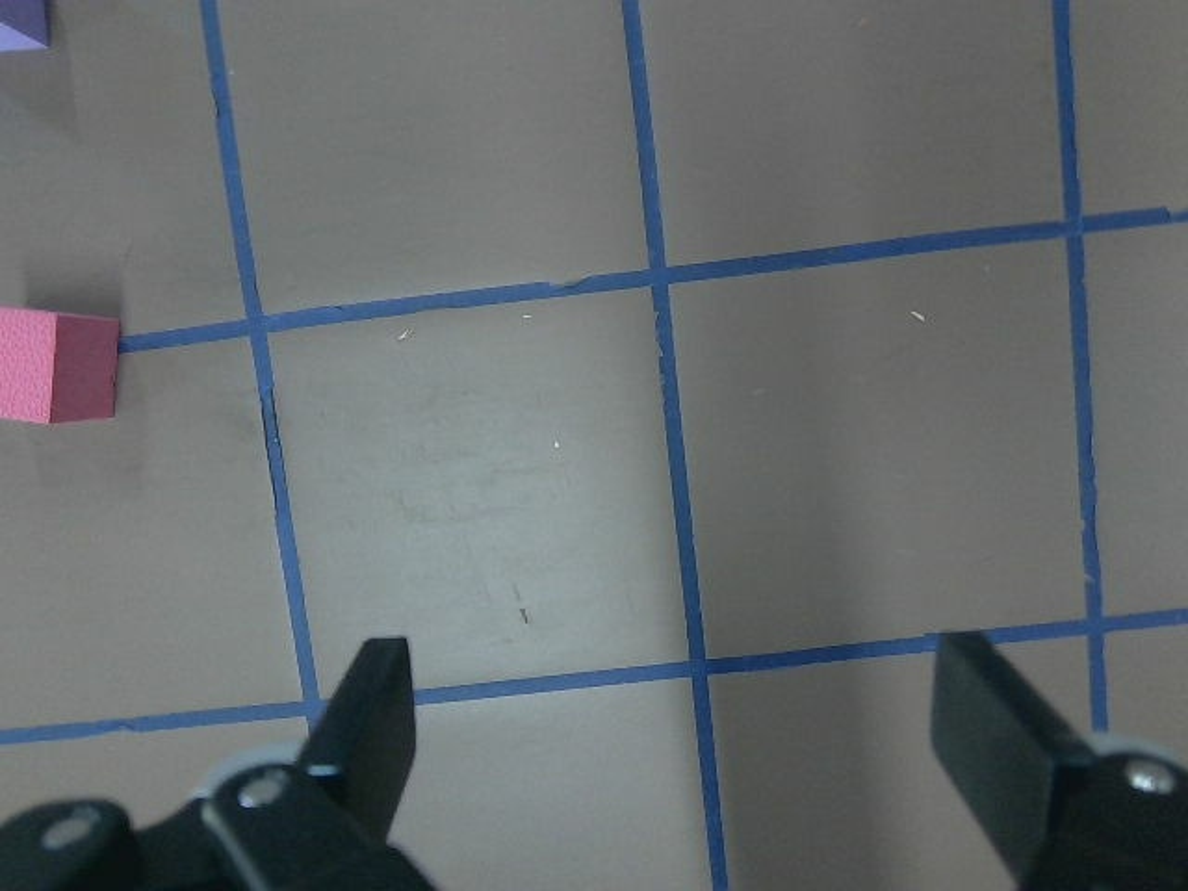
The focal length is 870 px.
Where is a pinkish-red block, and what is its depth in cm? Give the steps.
Location: (56, 368)
Endpoints: (54, 425), (61, 311)
Apparent size = √((61 - 54)² + (425 - 311)²) = 114 px
Real size ≈ 6.1 cm
Depth = focal length · real size / apparent size = 870 · 6.1 / 114 = 46.6 cm
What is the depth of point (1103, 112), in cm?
49.4
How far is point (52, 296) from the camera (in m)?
0.517
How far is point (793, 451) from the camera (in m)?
0.519
